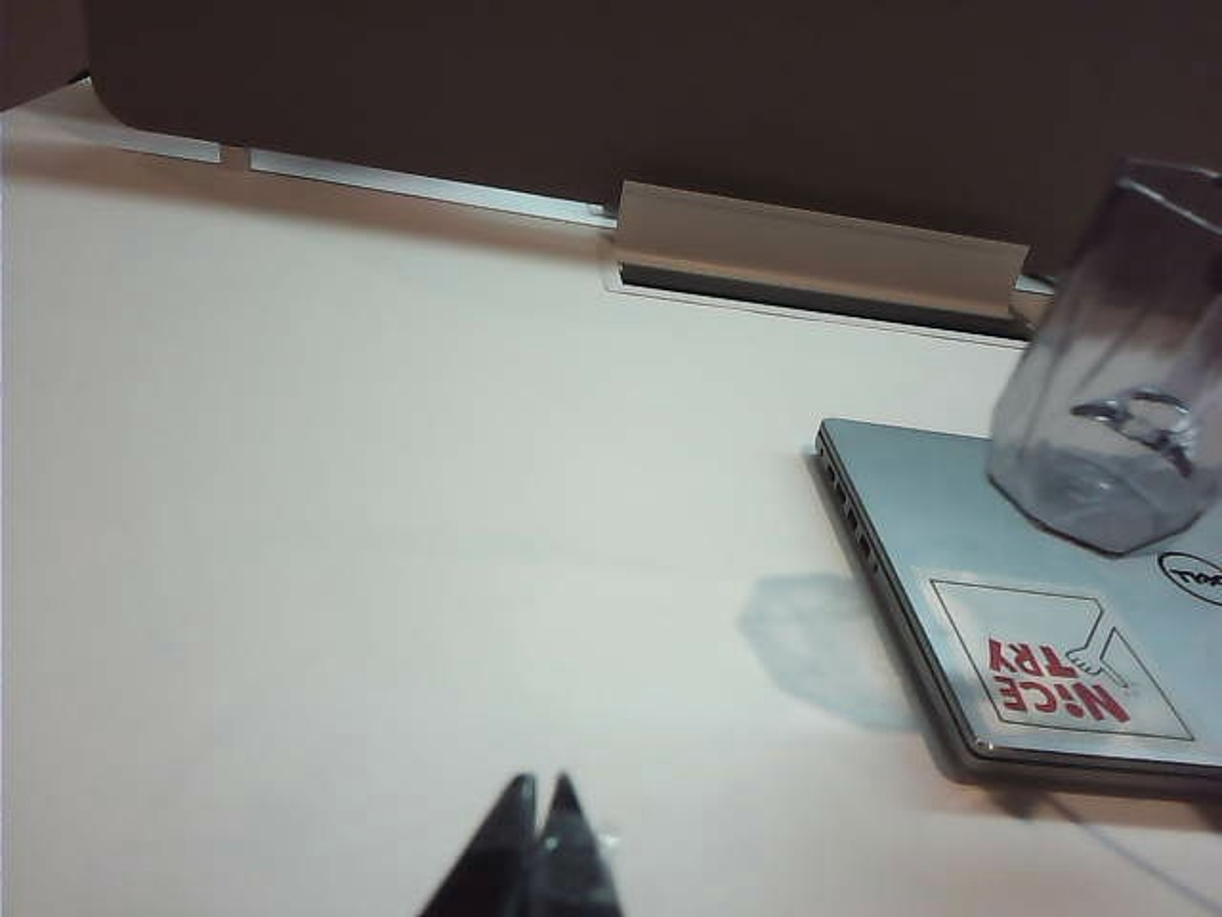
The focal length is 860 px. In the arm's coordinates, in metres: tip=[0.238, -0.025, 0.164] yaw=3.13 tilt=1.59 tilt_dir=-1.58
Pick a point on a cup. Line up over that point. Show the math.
Cup: at (1117, 383)
Spot straight below the gripper: below the picture
Offset right in the picture: about 0.147 m
Offset up in the picture: about 0.163 m
Picture right, in the arm's axes = (cos(yaw), sin(yaw)) = (cos(3.13), sin(3.13)) = (-1.000, 0.012)
Picture up, in the arm's axes = (-sin(yaw), cos(yaw)) = (-0.012, -1.000)
Move = offset right * picture right + offset up * picture up = 0.147 * (-1.000, 0.012) + 0.163 * (-0.012, -1.000) = (-0.149, -0.161) m
New position = tip + move = (0.238, -0.025) + (-0.149, -0.161) = (0.089, -0.186) m
Distance to move = sqrt((-0.149)^2 + (-0.161)^2) = 0.219 m
Lined up already (within 0.02 m)? 0.219 >= 0.02, so no
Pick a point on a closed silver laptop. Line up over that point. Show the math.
Closed silver laptop: at (898, 556)
Spot straight below the gripper: below the picture
Offset right in the picture: about 0.145 m
Offset up in the picture: about 0.249 m
Picture right, in the arm's axes = (cos(yaw), sin(yaw)) = (cos(3.13), sin(3.13)) = (-1.000, 0.012)
Picture up, in the arm's axes = (-sin(yaw), cos(yaw)) = (-0.012, -1.000)
Move = offset right * picture right + offset up * picture up = 0.145 * (-1.000, 0.012) + 0.249 * (-0.012, -1.000) = (-0.148, -0.247) m
New position = tip + move = (0.238, -0.025) + (-0.148, -0.247) = (0.090, -0.272) m
Distance to move = sqrt((-0.148)^2 + (-0.247)^2) = 0.288 m
Lined up already (within 0.02 m)? 0.288 >= 0.02, so no
